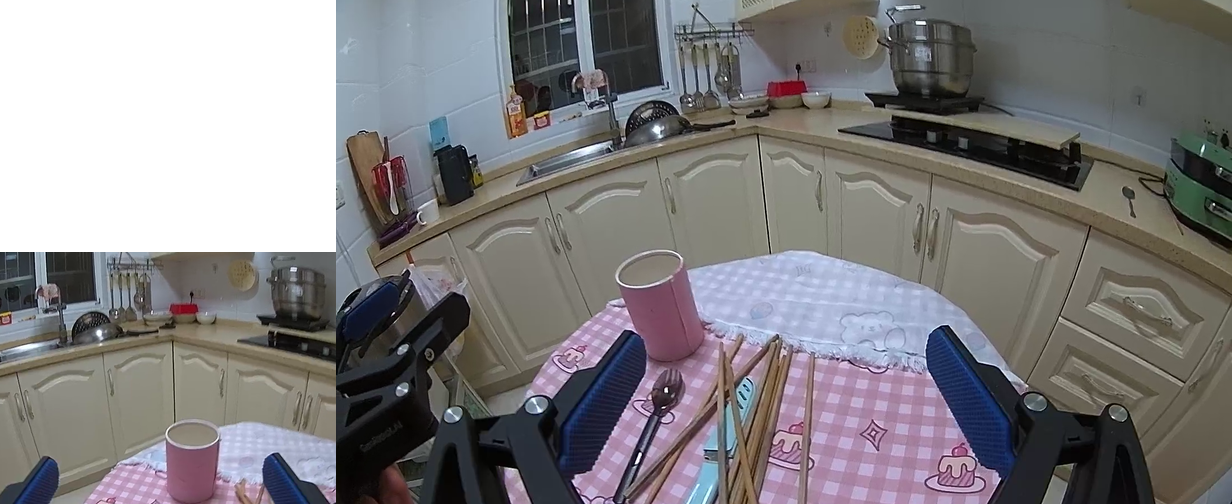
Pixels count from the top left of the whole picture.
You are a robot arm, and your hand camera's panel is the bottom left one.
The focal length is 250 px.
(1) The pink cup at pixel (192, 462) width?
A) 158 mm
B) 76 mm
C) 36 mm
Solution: B
